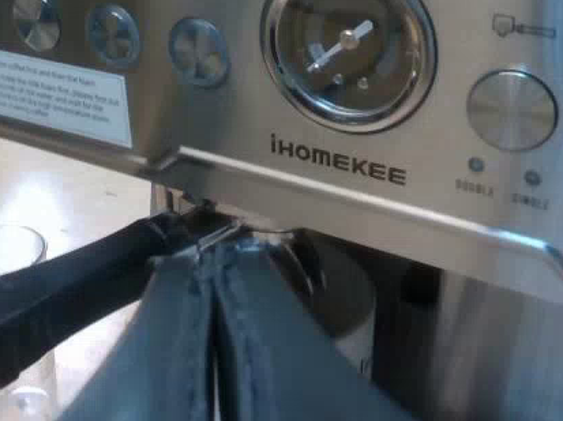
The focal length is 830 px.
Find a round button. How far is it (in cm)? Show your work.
Pixel: (510, 105)
Edges: (468, 110), (556, 110)
Size in the image = 556 - 468 = 88 px
True size ≈ 1.9 cm
Depth = focal length · true size / size in the image = 830 · 1.9 / 88 = 17.9 cm
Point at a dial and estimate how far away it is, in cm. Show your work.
Pixel: (349, 44)
Edges: (263, 42), (434, 42)
Size in the image = 434 - 263 = 171 px
True size ≈ 4.6 cm
Depth = focal length · true size / size in the image = 830 · 4.6 / 171 = 22.3 cm
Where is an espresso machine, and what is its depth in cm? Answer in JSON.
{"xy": [327, 7], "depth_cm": 21.2}
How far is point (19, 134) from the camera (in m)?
0.290
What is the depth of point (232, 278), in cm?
10.9
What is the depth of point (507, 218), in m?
0.205
